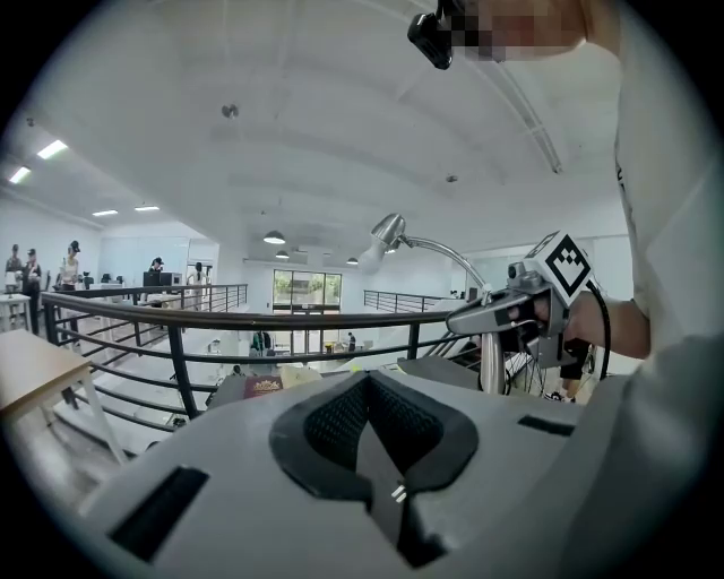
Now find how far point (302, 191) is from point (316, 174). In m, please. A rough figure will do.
0.78

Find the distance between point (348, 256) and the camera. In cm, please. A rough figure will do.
773

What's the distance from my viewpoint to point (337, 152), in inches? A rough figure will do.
106

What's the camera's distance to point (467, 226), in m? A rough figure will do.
3.88

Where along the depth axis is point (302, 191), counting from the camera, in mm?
3915

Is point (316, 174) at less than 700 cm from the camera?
yes

